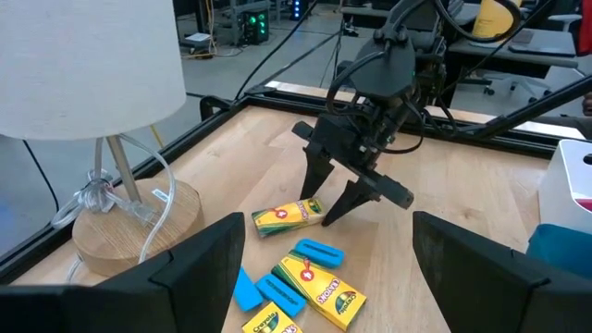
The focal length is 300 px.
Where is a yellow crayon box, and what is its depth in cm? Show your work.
Pixel: (336, 300)
Endpoints: (281, 261), (356, 315)
Apparent span = √((356 − 281)² + (315 − 261)²) = 92 px
Actual span ≈ 9.5 cm
Distance from the camera = focal length × actual span ÷ apparent span = 300 × 9.5 ÷ 92 = 31.0 cm
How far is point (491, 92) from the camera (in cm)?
324.2
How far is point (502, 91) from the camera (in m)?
3.33
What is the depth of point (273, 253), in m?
0.35
